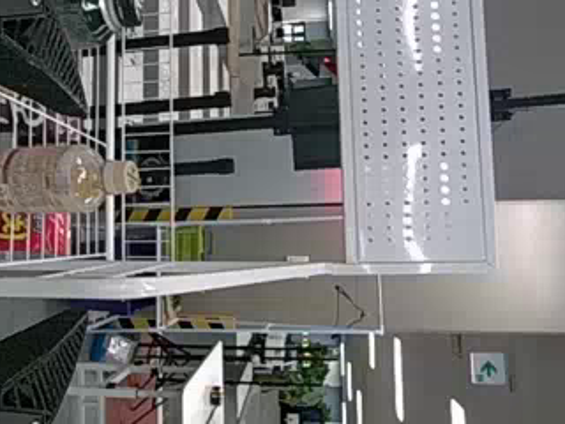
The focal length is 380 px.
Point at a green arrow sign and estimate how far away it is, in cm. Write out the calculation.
Position in the image: (489, 368)
Edge pixels: (489, 352), (489, 384)
Apparent size = 384 - 352 = 32 px
True size ≈ 21.6 cm
Depth = focal length · true size / apparent size = 380 · 21.6 / 32 = 256.5 cm
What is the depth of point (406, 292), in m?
2.064
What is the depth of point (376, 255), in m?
0.510
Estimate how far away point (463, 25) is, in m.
0.514
